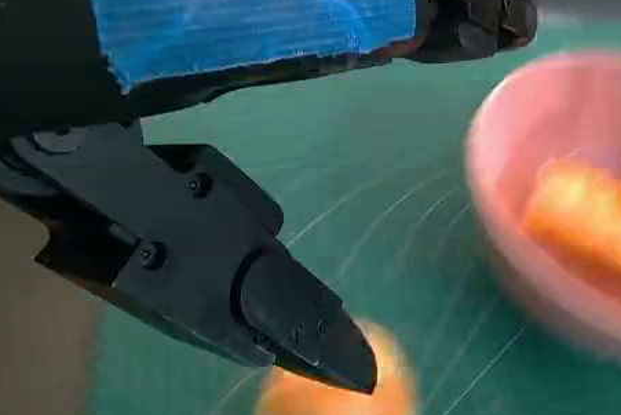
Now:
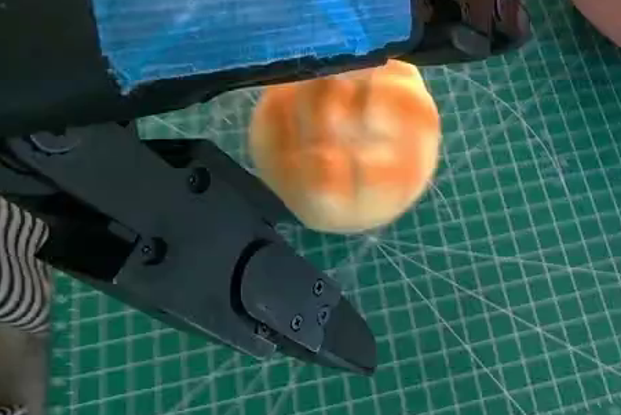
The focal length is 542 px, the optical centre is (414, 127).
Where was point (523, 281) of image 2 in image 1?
out of view
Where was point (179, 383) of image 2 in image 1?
out of view
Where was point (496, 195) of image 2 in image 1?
out of view
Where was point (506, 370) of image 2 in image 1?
out of view
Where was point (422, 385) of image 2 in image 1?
out of view
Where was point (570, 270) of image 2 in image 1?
out of view
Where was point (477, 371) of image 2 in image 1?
out of view
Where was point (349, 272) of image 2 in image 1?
out of view
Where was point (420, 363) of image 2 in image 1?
out of view
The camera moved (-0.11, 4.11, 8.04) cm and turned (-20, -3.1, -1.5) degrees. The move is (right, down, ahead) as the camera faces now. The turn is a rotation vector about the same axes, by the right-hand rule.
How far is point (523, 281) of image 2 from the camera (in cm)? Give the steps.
In image 1: out of view, so can't triangulate
Depth ~ 21.8 cm
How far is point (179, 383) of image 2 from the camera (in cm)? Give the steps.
In image 1: out of view, so can't triangulate
Depth ~ 19.5 cm
